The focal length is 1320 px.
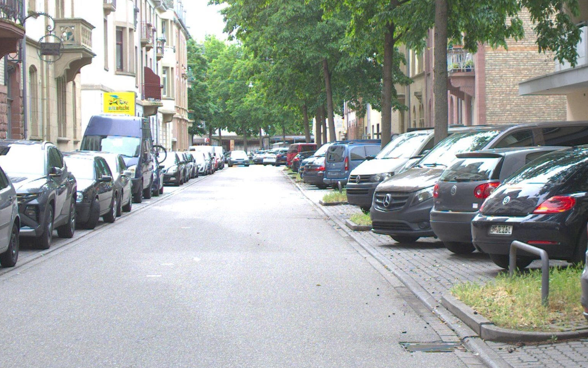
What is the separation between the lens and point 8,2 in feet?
109

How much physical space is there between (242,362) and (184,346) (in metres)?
0.80

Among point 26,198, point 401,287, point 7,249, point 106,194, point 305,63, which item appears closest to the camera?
point 401,287

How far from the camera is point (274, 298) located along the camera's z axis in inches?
530

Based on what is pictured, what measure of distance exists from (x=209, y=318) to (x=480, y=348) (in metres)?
2.72

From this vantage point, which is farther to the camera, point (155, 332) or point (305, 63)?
point (305, 63)

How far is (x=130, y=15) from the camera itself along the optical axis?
60907mm

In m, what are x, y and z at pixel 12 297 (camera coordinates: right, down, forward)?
(-2.86, 1.14, 13.36)

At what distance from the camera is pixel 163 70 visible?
77.2 m

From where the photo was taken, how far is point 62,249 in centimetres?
1985

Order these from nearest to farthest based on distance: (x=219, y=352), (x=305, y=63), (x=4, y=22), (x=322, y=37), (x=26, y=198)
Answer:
(x=219, y=352)
(x=26, y=198)
(x=4, y=22)
(x=322, y=37)
(x=305, y=63)

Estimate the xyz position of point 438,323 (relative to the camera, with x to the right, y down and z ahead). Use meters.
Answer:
(1.27, 1.23, 11.63)

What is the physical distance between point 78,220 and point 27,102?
1454 cm

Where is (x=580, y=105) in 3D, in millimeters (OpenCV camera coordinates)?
(8893, -2418, 40815)

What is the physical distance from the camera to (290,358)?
32.0 feet

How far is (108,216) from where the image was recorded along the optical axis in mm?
25132

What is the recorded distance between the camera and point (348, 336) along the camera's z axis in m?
10.8

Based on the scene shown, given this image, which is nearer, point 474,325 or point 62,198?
point 474,325

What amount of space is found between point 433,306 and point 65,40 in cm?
3001

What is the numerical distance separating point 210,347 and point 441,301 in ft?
12.4

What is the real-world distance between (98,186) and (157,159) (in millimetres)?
14383

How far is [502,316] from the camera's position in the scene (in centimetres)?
1099

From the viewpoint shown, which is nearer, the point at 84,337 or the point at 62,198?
the point at 84,337
